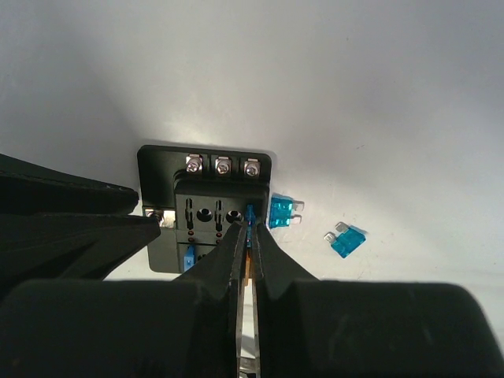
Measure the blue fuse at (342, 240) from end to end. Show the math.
Real size: about 1.8 cm
Edges: (333, 249), (354, 229)
Size in pixels = sqrt((354 - 333)^2 + (249 - 229)^2) = 29 px
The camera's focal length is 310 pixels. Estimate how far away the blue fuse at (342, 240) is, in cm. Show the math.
Distance = focal length * real size / size in pixels = 310 * 1.8 / 29 = 19.2 cm
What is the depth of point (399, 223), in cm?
18.0
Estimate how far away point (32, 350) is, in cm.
2.9
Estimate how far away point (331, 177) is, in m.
0.167
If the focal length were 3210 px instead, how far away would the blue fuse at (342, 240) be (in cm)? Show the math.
Distance = focal length * real size / size in pixels = 3210 * 1.8 / 29 = 199.2 cm
